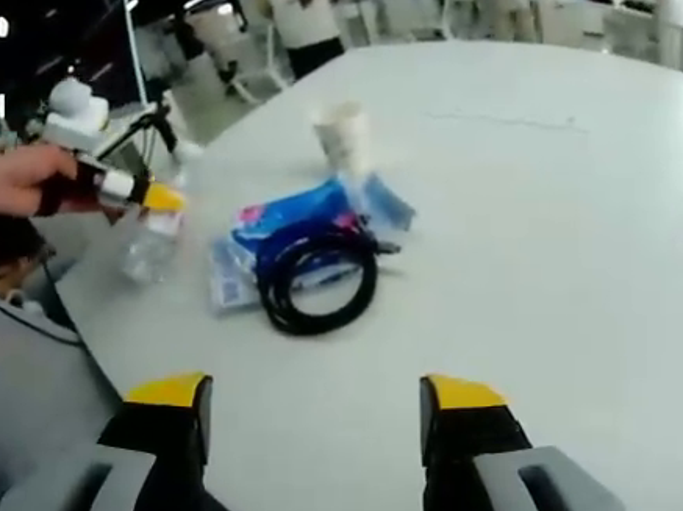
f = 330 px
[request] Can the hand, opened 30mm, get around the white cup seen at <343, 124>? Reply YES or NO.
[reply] NO
